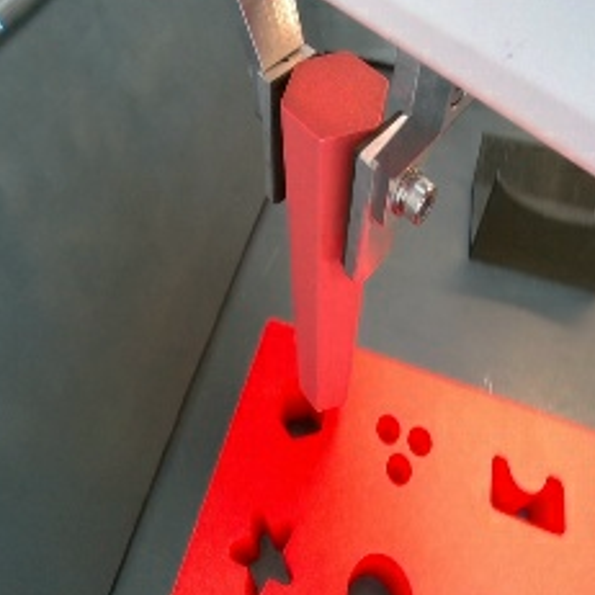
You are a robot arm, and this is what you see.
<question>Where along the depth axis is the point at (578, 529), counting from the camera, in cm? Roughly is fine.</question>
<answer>~23 cm</answer>
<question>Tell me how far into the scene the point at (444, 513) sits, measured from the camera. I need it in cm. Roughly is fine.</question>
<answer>~23 cm</answer>
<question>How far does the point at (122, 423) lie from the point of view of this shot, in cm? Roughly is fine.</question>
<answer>~28 cm</answer>
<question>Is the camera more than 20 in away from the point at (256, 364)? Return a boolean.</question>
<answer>False</answer>
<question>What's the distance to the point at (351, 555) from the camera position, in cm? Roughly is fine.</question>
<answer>~23 cm</answer>
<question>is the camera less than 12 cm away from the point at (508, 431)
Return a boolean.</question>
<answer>False</answer>
